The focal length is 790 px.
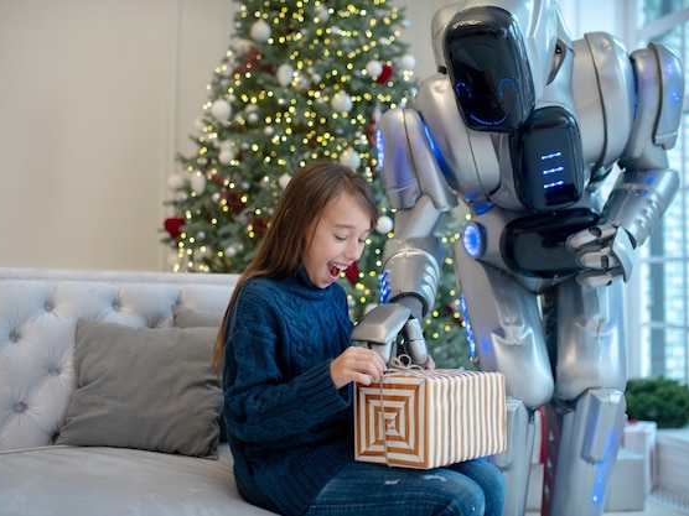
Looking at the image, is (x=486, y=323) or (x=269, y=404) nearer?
(x=269, y=404)

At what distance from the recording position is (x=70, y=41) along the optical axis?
15.4 ft

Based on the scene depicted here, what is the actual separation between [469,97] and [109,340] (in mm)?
1052

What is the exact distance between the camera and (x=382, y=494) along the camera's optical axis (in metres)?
1.31

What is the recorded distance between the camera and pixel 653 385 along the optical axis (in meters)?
3.55

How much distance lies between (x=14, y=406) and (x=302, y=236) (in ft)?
2.99

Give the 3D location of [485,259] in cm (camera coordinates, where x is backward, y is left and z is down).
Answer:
(-193, -34, 0)

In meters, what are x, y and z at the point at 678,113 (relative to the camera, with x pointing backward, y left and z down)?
(-1.86, -0.78, -0.34)

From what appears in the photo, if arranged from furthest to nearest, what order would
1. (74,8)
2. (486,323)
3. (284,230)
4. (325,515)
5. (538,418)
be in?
(74,8) → (538,418) → (486,323) → (284,230) → (325,515)

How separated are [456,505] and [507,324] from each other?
68 centimetres

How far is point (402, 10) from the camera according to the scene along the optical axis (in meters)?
4.38

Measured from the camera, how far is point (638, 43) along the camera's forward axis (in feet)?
13.0

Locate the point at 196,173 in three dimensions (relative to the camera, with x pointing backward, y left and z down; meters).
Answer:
(-4.35, 0.81, -0.46)

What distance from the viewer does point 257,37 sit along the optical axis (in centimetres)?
416

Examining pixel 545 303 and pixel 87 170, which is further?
pixel 87 170

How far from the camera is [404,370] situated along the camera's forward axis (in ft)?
4.69

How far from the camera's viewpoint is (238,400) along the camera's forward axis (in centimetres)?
140

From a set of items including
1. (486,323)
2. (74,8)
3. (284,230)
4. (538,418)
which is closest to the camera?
(284,230)

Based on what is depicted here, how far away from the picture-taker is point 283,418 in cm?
136

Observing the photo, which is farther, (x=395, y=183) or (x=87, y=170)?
(x=87, y=170)

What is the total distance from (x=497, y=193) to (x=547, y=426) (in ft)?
1.98

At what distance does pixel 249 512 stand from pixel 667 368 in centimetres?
292

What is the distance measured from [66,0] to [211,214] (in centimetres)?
165
